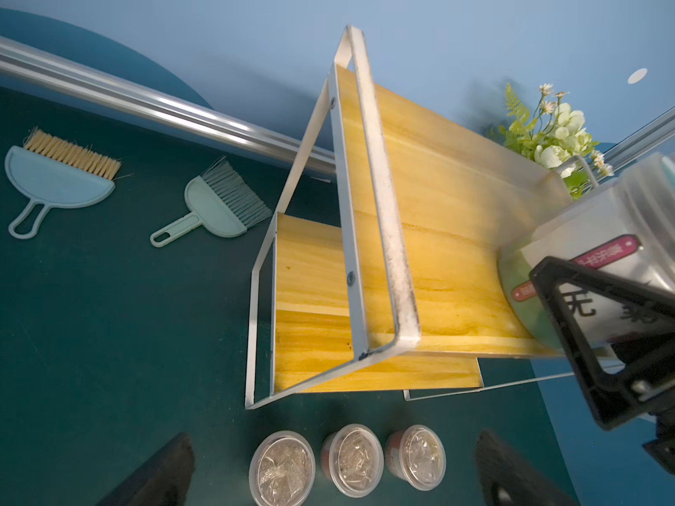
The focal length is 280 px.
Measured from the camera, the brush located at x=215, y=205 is 18.9 in away.
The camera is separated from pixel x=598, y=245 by 6.1 in.
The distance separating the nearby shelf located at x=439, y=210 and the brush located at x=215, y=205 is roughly 15.8 in.
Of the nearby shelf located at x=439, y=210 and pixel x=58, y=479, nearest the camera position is the nearby shelf located at x=439, y=210.
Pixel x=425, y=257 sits 6.5 in from the camera.
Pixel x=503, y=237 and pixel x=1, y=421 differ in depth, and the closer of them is pixel x=503, y=237.
